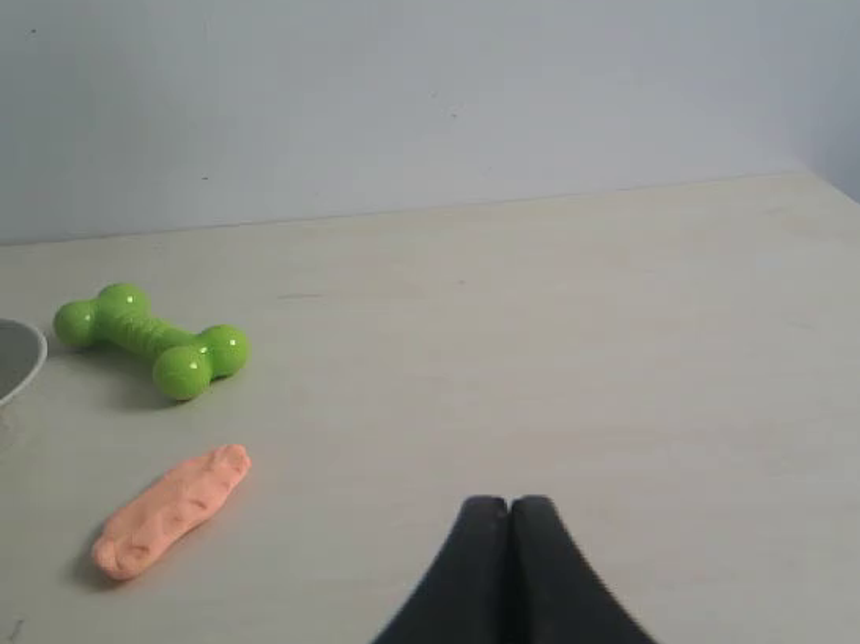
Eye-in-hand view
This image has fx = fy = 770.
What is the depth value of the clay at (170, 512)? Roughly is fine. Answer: Depth: 14 in.
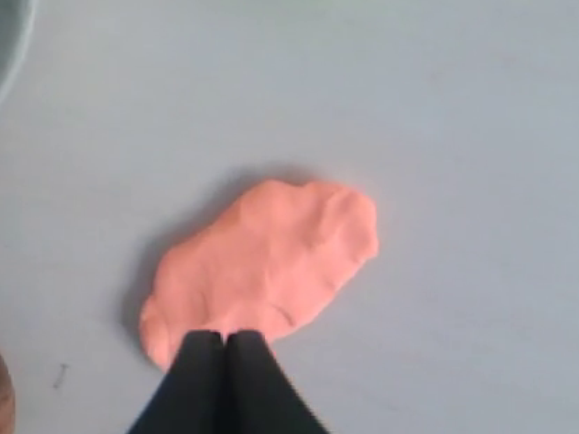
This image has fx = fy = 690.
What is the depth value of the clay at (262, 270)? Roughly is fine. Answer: Depth: 8 in.
